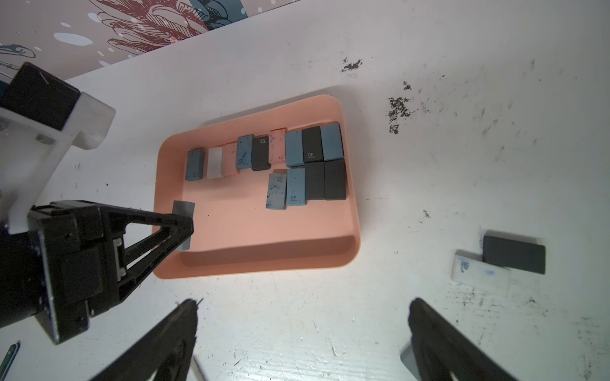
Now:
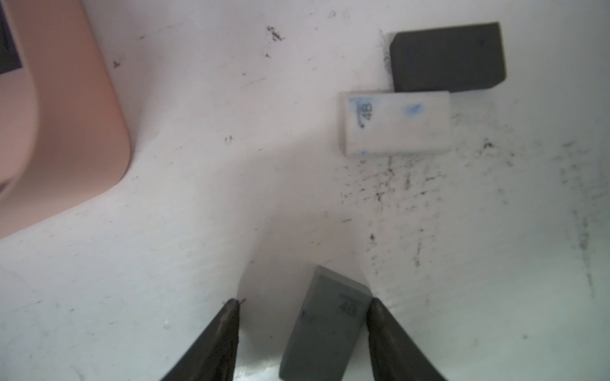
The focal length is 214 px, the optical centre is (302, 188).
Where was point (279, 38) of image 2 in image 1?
[428, 216]
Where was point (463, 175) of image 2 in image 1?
[514, 310]
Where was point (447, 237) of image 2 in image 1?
[499, 337]
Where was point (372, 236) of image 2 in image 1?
[457, 321]
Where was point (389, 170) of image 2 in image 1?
[472, 293]
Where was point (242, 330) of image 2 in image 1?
on the gripper
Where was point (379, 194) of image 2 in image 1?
[465, 302]
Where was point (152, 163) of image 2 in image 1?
[361, 251]
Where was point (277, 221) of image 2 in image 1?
[411, 295]
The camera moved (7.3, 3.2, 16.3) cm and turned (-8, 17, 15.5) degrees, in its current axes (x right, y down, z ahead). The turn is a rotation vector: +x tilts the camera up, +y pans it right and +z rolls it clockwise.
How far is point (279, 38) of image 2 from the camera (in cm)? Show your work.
Same point in image 1: (428, 216)
Lens distortion: small, but non-square pixels can throw off triangulation
Depth ~ 10.1 cm
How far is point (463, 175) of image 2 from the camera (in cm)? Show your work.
Same point in image 1: (514, 310)
Lens distortion: small, but non-square pixels can throw off triangulation
Depth ~ 9.9 cm
